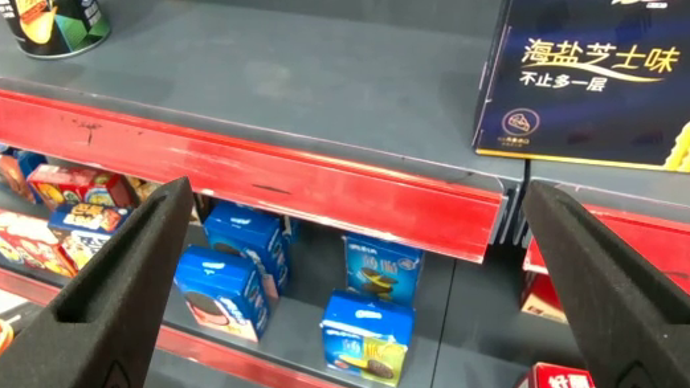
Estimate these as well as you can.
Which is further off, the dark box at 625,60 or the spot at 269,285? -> the spot at 269,285
